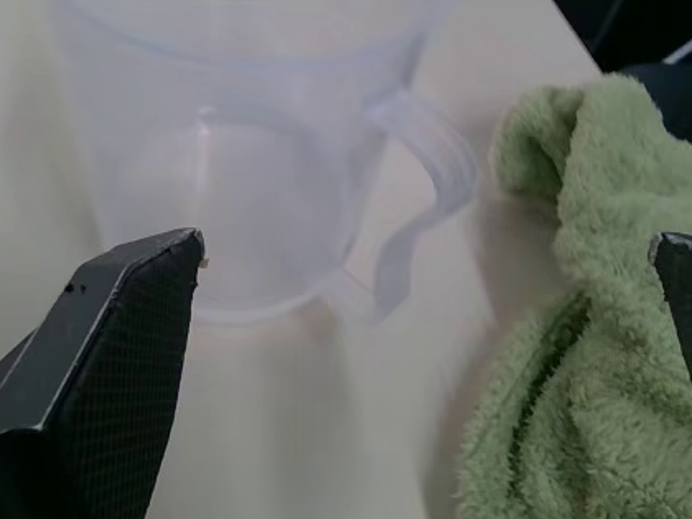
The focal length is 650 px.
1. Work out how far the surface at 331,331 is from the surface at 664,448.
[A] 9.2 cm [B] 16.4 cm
[A] 9.2 cm
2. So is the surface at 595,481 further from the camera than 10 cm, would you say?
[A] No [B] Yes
[B] Yes
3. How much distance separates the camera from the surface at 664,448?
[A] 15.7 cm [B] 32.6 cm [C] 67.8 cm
[A] 15.7 cm
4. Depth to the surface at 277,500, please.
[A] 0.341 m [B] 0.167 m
[B] 0.167 m
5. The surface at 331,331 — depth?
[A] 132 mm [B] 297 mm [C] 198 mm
[C] 198 mm
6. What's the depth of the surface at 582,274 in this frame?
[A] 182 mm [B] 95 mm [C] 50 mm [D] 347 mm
[A] 182 mm
